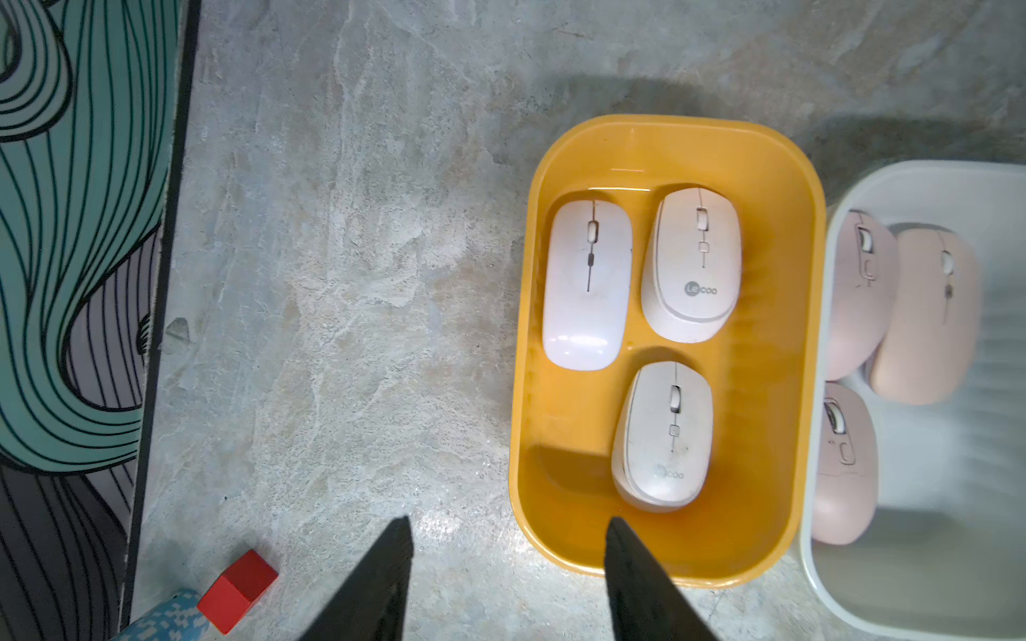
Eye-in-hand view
Q1. Please state where the off-white mice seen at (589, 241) is relative to the camera as three numbers (x, y, z) in m, using axes x right, y down, z forward.
A1. [0.057, -0.054, 0.245]

Q2. Determine the vector, in m, from the camera's origin to the glossy white mouse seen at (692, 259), with components along x right, y down, z forward.
A2. [0.122, -0.042, 0.236]

